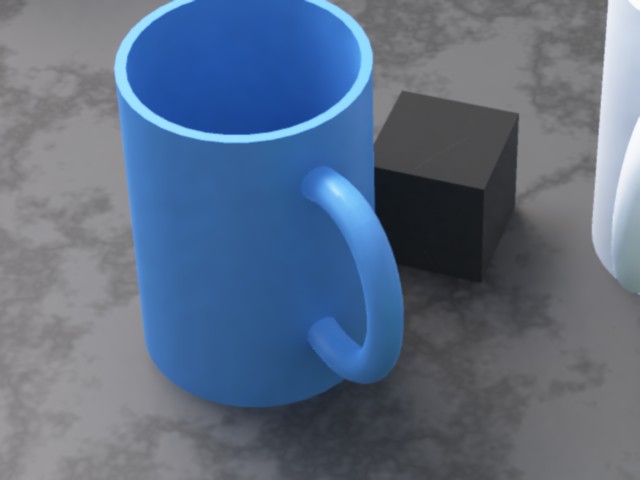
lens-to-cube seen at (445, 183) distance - 0.656 m.
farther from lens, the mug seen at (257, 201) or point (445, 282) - Point (445, 282).
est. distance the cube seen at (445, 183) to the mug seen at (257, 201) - 0.087 m.
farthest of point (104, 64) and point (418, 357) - Point (104, 64).
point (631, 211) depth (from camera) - 0.602 m.
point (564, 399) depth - 0.640 m.
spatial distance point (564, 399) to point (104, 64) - 0.220 m.
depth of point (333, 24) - 0.618 m.
